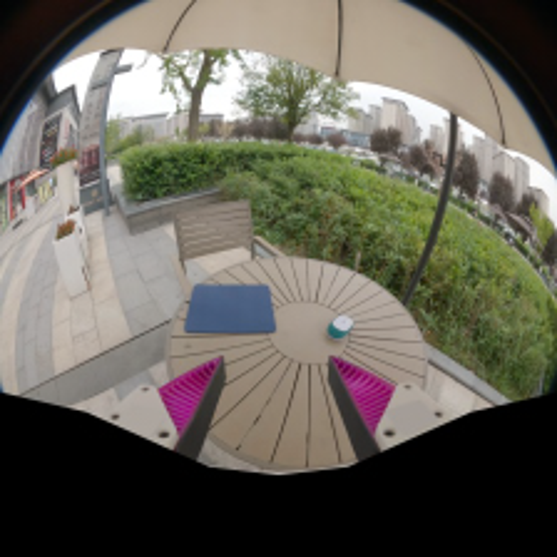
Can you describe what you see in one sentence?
A round slatted table on an outdoor patio holds a flat dark blue rectangular item and a small teal and white object, with a slatted chair, green hedges, trees and city buildings beyond.
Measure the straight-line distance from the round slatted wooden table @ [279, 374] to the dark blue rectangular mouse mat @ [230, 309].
0.245 m
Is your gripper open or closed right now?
Open
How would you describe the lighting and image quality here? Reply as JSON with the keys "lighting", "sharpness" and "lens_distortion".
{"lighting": "soft, overcast daylight", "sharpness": "low resolution and slightly soft", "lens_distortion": "strong fisheye"}
